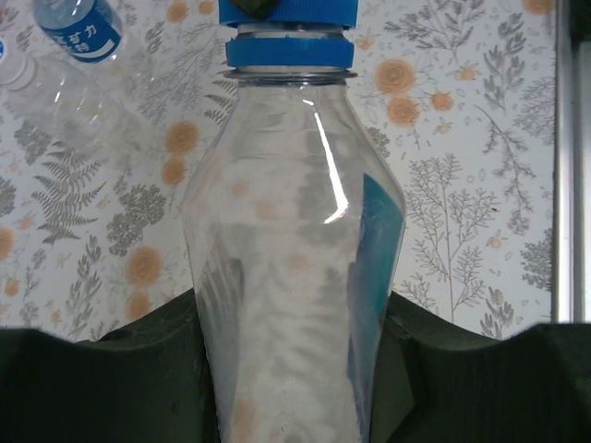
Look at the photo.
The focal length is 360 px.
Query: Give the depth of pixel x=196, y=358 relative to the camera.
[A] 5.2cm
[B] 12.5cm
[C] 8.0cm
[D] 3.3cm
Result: [C] 8.0cm
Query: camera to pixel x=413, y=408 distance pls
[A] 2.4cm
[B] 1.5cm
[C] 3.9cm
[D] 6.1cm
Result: [D] 6.1cm
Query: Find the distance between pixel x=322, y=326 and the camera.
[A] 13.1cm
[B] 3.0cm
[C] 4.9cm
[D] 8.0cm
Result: [D] 8.0cm
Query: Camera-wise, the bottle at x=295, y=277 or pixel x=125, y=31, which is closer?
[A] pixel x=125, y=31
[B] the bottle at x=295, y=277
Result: [B] the bottle at x=295, y=277
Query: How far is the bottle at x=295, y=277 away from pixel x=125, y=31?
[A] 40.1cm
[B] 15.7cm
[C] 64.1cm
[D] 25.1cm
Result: [A] 40.1cm
